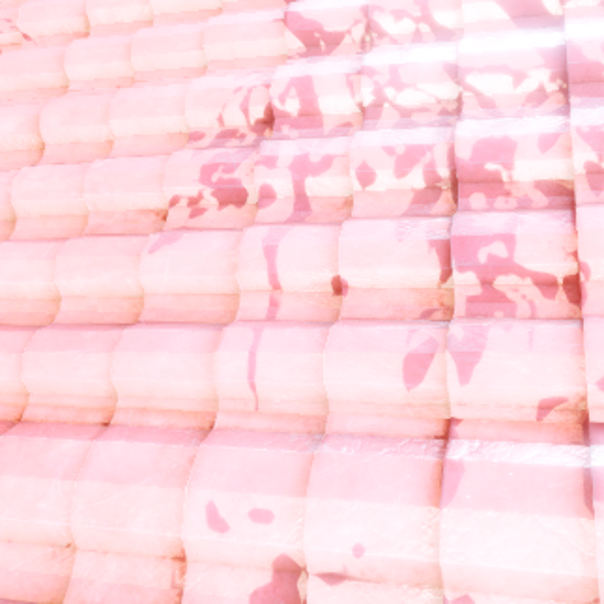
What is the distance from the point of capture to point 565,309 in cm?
174

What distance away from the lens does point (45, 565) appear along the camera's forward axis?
2037mm

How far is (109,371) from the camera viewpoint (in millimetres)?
2181

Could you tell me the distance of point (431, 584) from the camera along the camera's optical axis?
62.1 inches

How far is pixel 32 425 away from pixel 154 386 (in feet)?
1.60

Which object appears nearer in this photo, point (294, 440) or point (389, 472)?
point (389, 472)

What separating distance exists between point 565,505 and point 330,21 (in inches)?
81.4

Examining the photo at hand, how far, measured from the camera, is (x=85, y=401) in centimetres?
224

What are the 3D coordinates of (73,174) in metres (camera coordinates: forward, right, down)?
(2.65, -0.95, -0.54)

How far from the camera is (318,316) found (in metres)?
2.03

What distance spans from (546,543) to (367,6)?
6.97 ft

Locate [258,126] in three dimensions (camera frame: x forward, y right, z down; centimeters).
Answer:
(250, -17, -73)

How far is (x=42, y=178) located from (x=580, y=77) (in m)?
2.21

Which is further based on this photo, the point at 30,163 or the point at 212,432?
the point at 30,163

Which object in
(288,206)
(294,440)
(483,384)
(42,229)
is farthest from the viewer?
(42,229)

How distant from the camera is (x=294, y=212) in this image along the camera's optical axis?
2243mm

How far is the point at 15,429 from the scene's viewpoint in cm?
223

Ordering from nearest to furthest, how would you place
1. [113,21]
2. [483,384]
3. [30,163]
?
[483,384]
[30,163]
[113,21]

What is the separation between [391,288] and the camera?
6.43 ft

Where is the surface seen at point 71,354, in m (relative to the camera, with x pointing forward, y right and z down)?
(2.24, -0.80, 0.18)

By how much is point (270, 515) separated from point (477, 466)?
1.99 ft

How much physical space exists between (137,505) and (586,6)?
7.72 feet

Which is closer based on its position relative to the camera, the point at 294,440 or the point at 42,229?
the point at 294,440
